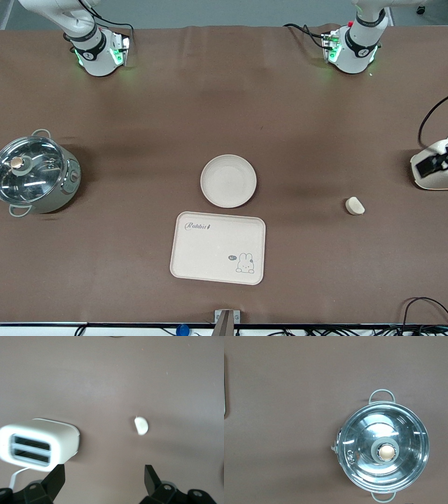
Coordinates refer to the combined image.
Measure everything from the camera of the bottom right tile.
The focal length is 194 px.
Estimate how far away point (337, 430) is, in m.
0.63
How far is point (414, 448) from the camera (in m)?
0.57
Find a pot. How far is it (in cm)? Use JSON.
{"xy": [384, 451], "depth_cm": 46.7}
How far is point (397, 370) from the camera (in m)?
0.62
